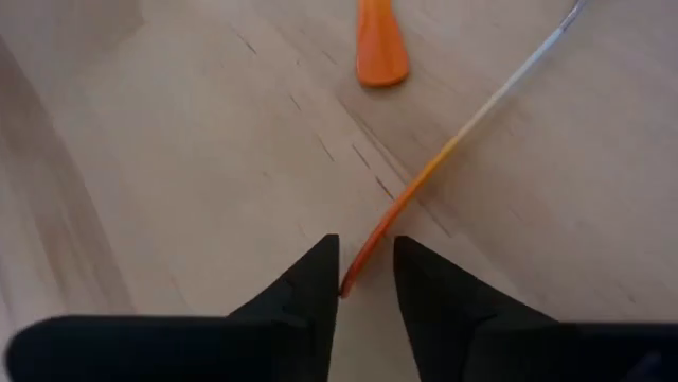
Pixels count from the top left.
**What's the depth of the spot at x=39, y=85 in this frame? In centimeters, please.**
~17.9 cm.

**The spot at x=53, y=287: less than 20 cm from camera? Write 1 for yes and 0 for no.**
1

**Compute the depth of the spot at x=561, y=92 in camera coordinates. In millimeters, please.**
~117 mm.

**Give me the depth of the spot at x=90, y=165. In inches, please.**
~6.1 in.

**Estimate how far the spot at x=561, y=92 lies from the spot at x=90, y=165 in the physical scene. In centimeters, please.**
~19.5 cm.

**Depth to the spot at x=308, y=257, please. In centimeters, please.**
~8.6 cm.

